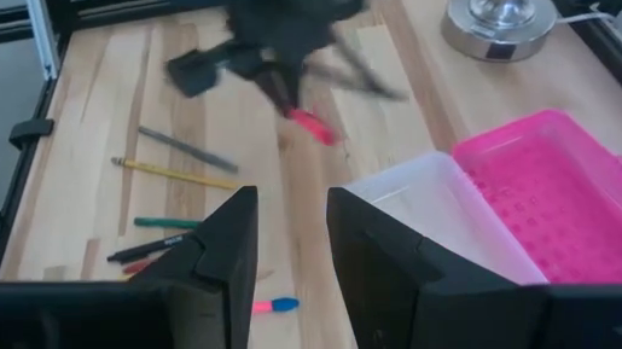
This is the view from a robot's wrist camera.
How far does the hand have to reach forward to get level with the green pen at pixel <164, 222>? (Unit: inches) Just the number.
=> 10.6
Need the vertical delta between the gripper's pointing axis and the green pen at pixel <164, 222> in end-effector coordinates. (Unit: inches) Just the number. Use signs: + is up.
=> -7.2
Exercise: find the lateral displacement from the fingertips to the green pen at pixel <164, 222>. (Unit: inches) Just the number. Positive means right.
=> -4.4
